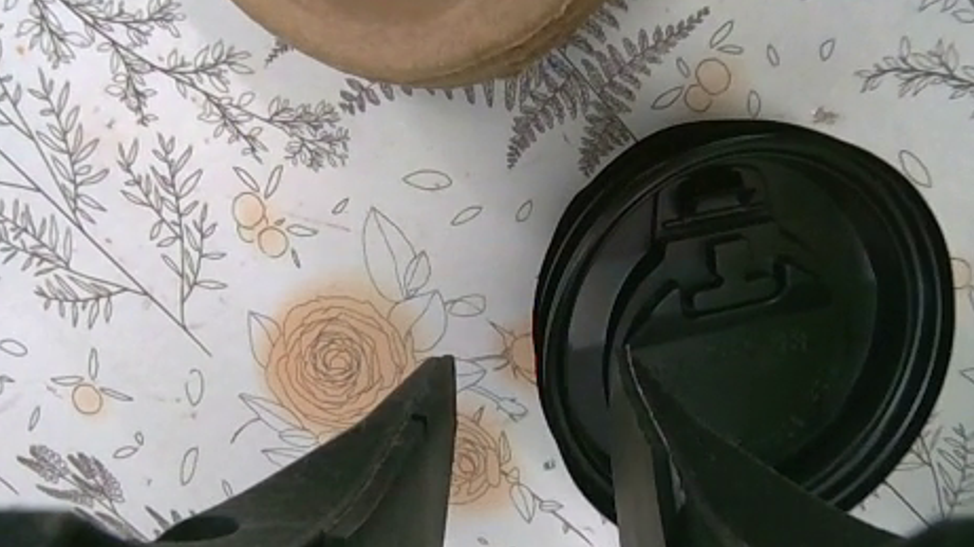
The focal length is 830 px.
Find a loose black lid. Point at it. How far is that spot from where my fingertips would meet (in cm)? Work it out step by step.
Where the fingertips would meet: at (531, 375), depth ≈ 14.9 cm
Loose black lid: at (746, 313), depth ≈ 18.6 cm
Forward = object depth − fingertip depth = 18.6 − 14.9 = 3.7 cm
Right of the fingertips ≈ 4.8 cm
Down from the fingertips ≈ -0.9 cm
Total distance = √(forward² + right² + down²) = √(3.7² + 4.8² + (-0.9)²) = 6.1 cm
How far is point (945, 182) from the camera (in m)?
0.203
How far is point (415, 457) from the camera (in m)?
0.102
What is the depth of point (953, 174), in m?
0.202
